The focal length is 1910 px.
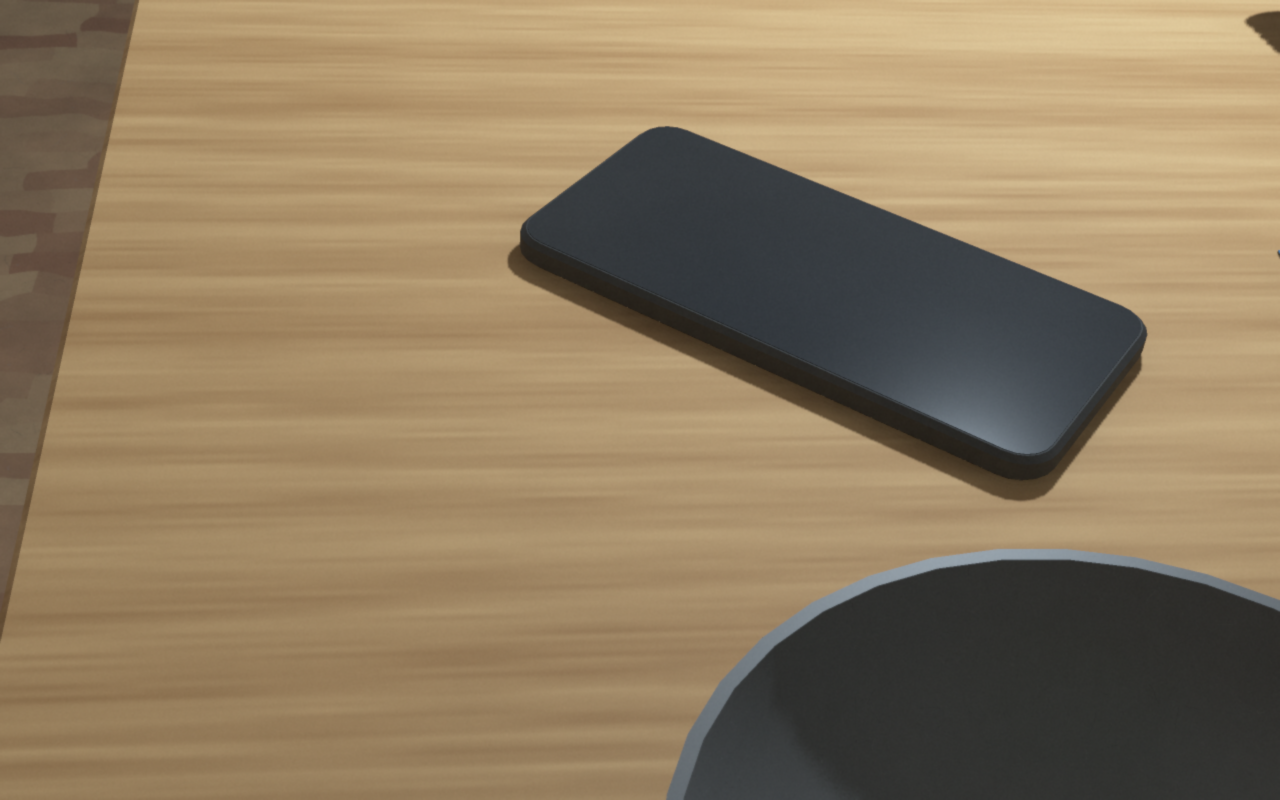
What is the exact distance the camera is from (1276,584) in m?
0.443

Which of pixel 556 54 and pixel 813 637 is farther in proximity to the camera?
pixel 556 54

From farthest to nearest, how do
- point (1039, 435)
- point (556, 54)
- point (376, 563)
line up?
point (556, 54) → point (1039, 435) → point (376, 563)

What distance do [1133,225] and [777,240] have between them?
11.1cm

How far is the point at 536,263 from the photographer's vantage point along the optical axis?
0.518 m

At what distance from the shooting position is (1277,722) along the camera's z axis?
377mm

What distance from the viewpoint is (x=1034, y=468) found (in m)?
0.461

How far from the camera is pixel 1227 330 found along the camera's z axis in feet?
1.700

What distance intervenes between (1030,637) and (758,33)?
29.8 cm

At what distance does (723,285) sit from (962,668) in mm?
154

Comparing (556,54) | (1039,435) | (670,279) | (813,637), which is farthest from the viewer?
(556,54)

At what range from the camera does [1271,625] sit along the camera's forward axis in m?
0.377

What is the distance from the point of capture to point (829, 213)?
21.05 inches

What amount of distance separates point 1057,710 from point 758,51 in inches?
11.62

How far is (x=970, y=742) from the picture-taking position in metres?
0.383

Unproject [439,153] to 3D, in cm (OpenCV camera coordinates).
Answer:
(-5.9, -7.2, 56.1)

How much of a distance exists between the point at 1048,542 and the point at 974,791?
8.7 cm

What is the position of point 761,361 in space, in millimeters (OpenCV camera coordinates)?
(31, -10, 489)

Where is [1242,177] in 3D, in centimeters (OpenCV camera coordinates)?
(18.3, -6.8, 57.9)

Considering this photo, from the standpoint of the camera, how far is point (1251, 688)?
380 millimetres

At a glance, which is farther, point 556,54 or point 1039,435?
point 556,54

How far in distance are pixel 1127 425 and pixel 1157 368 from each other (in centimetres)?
2.7
